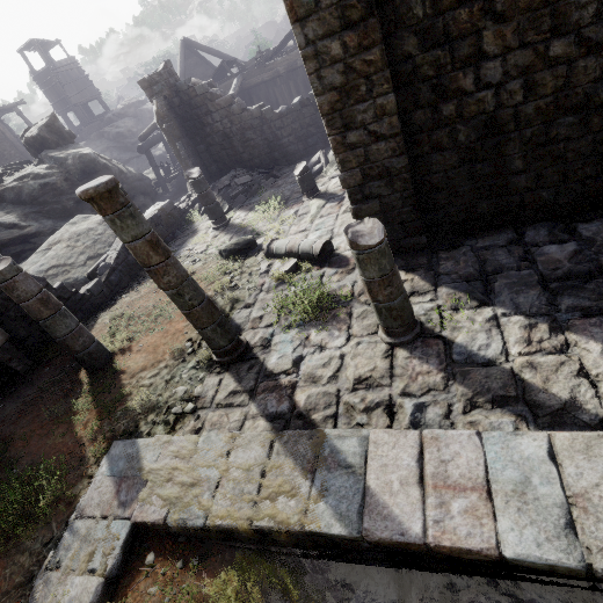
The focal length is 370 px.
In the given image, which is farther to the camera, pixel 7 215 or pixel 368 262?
pixel 7 215

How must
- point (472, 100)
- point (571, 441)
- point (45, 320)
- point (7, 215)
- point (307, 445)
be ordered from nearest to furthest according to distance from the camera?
1. point (571, 441)
2. point (307, 445)
3. point (472, 100)
4. point (45, 320)
5. point (7, 215)

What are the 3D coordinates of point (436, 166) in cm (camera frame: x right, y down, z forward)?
(262, -262, 701)

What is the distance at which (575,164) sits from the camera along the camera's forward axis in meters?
6.43

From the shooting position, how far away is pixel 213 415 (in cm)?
664

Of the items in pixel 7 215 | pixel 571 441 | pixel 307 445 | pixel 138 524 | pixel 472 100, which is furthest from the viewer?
pixel 7 215

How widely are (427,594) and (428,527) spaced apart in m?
0.74

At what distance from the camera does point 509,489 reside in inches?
147

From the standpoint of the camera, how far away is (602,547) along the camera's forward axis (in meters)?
3.18

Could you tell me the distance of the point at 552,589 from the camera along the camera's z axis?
3533mm

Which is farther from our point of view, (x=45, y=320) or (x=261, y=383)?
(x=45, y=320)

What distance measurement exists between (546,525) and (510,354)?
2.38m

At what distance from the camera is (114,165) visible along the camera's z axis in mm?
20714

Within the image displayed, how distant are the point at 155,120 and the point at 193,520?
16570mm

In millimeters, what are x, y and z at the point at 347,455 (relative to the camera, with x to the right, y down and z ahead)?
(586, 1930, 4722)

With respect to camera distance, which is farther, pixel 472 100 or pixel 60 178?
pixel 60 178

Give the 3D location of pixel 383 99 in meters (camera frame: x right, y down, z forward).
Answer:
(1.38, -3.41, 6.10)

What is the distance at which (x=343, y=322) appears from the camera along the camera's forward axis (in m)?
7.16

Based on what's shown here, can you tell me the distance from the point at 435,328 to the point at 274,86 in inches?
790

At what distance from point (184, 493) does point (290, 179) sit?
12958 mm

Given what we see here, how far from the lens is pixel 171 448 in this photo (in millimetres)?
5937

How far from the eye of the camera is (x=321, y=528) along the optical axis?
4.18 meters

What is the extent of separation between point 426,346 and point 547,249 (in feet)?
9.95
